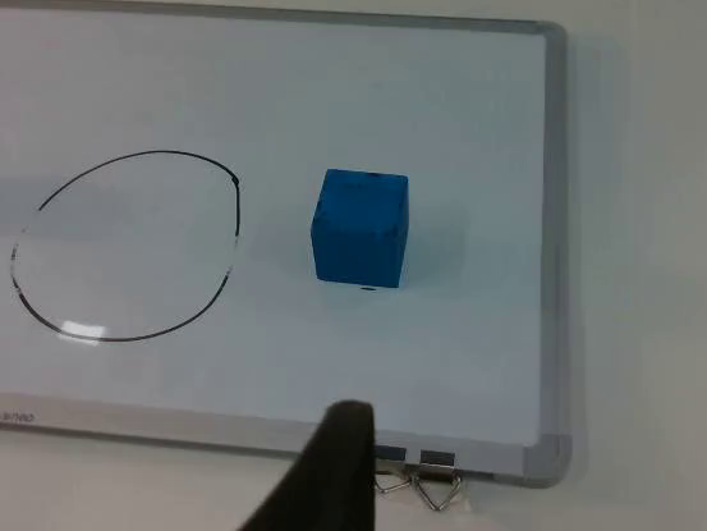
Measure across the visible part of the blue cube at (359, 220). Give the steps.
Actual span ≈ 6.9 cm
Edges: (354, 283), (364, 171)
Span in the image = √((364 - 354)² + (283 - 171)²) = 112 px
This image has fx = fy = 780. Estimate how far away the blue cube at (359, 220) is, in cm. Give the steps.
Distance = focal length · actual span / span in the image = 780 · 6.9 / 112 = 48.1 cm
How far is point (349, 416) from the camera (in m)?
0.111
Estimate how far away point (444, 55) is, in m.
0.629
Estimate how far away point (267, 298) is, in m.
0.478
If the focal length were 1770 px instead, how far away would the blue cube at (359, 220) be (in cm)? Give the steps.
Distance = focal length · actual span / span in the image = 1770 · 6.9 / 112 = 109.0 cm
